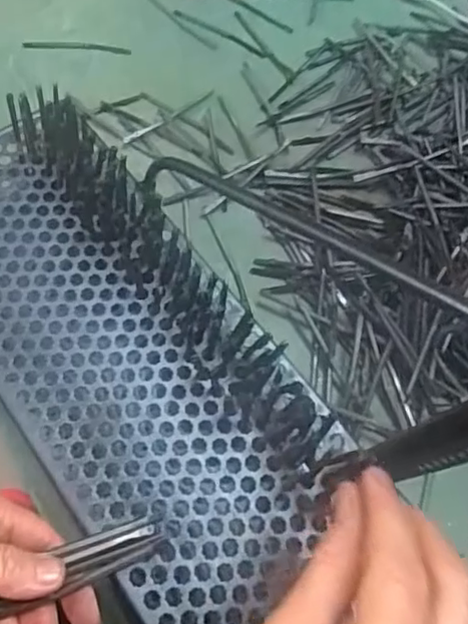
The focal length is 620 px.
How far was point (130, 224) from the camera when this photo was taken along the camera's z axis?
37.5 centimetres

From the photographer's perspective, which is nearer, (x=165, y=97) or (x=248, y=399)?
(x=248, y=399)

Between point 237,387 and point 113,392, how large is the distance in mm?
68

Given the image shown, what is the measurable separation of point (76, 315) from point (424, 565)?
21.5 cm

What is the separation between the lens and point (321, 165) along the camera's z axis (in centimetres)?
51.2

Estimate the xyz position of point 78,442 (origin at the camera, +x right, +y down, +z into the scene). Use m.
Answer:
(-0.082, 0.067, 0.323)

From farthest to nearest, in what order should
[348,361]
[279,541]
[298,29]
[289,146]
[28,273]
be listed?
[298,29], [289,146], [348,361], [28,273], [279,541]

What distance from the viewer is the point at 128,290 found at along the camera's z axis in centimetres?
36.0

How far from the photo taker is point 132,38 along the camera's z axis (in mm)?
539

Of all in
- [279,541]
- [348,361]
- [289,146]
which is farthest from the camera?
[289,146]

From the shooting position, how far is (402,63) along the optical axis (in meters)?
0.56

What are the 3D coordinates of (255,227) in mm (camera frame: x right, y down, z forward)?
(15, -67, 481)

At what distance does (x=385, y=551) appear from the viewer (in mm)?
222

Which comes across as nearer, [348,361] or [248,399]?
[248,399]

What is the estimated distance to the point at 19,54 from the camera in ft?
1.68

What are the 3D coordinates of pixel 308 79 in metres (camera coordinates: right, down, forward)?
(0.065, -0.209, 0.545)

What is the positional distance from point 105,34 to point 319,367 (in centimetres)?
35.0

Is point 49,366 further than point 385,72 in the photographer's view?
No

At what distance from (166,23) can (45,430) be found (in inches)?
16.02

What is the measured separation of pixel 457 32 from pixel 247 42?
0.20 metres

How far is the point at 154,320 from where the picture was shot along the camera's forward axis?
355 mm

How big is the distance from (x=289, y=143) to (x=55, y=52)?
22.5 cm

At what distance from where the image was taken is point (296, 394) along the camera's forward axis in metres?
0.35
